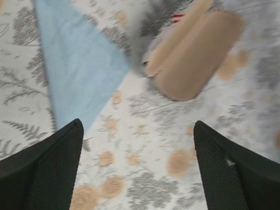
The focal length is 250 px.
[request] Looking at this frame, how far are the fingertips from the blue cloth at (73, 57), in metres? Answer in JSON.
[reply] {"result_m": 0.157}
